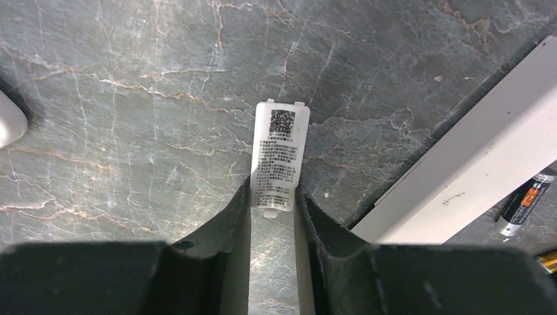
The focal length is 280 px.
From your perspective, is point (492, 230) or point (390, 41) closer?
point (390, 41)

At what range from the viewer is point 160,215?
6.42 inches

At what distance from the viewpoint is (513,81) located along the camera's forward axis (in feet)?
0.368

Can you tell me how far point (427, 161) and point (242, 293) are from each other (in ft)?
0.332

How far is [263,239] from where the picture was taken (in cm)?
17.2

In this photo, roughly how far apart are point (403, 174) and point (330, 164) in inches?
1.52

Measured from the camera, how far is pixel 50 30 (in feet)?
0.363

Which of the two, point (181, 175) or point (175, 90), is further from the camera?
point (181, 175)

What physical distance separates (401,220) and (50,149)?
0.174 metres

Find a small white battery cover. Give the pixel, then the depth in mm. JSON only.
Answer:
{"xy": [278, 147], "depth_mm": 134}

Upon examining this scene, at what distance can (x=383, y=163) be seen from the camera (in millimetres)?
142

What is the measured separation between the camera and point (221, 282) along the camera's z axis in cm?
6.2

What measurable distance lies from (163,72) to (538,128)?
148 mm

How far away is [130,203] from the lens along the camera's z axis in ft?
0.519

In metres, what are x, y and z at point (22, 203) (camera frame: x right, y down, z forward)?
(-0.144, 0.025, 0.159)

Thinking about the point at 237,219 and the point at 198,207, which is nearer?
the point at 237,219

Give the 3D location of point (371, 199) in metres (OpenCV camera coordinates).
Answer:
(0.052, 0.023, 0.155)

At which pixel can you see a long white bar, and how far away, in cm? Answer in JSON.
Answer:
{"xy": [473, 165], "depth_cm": 11.4}

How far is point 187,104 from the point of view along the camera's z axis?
0.415 feet
